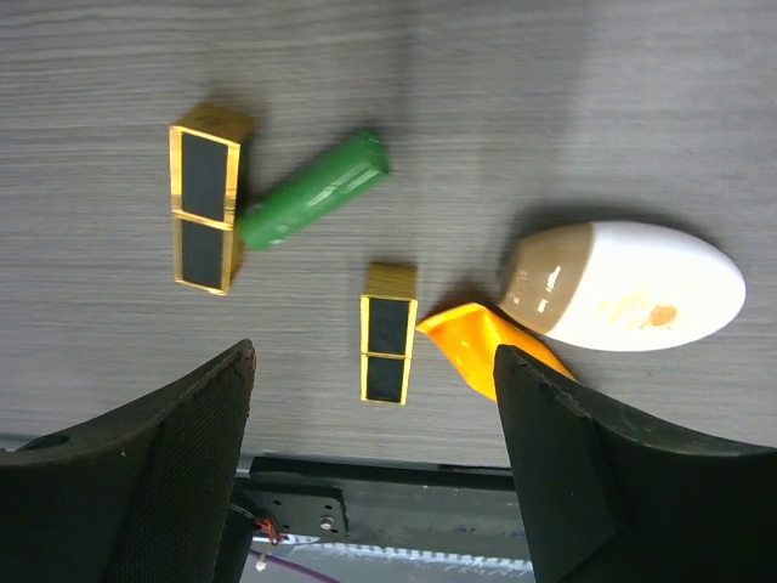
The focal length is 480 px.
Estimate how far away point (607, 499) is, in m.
0.078
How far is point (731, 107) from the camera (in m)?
0.161
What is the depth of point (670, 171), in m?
0.178
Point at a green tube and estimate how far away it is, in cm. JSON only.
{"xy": [355, 167], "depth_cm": 17.1}
